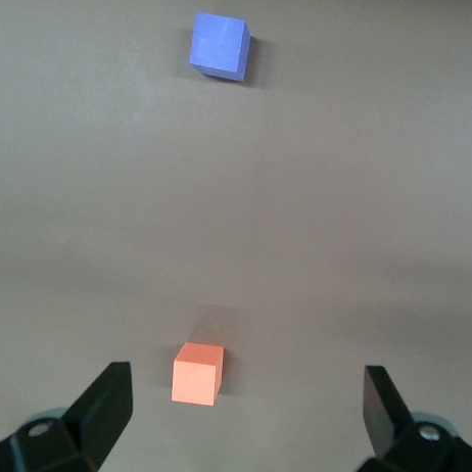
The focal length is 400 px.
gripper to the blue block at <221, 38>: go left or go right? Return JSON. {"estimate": "left"}
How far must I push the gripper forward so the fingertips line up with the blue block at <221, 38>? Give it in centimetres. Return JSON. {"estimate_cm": 33.9}
